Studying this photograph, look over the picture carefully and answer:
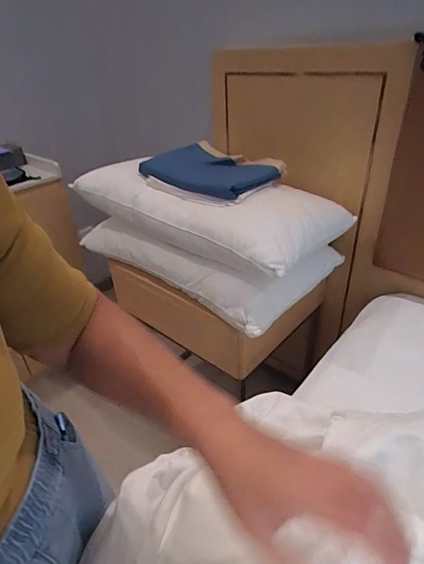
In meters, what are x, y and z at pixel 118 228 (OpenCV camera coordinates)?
(-0.290, -0.167, 1.149)

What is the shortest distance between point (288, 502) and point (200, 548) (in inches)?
7.97

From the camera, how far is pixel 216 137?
1.250 metres

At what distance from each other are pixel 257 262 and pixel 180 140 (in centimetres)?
85.2

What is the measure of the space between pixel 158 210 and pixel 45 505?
0.697m

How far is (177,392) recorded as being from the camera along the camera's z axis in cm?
30.5

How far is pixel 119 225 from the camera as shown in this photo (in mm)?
1156

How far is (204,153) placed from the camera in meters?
1.051

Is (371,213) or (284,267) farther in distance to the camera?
(371,213)

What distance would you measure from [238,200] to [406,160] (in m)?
0.444

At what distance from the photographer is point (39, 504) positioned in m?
0.337

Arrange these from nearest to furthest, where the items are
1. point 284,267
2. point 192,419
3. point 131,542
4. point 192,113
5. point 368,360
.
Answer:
point 192,419, point 131,542, point 284,267, point 368,360, point 192,113

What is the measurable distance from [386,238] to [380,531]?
42.19 inches

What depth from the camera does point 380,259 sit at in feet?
3.943

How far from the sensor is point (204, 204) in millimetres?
891

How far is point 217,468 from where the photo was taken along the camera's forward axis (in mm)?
272

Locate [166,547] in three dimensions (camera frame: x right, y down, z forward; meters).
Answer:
(-0.048, 0.283, 0.394)

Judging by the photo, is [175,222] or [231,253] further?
[175,222]

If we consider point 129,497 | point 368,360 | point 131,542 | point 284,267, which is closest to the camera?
point 131,542

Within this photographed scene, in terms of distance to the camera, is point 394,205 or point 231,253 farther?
point 394,205

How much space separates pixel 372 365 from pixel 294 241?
0.338 m

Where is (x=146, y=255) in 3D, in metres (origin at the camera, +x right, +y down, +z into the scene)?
(-0.178, -0.073, 1.016)

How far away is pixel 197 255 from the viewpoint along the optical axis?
35.45 inches
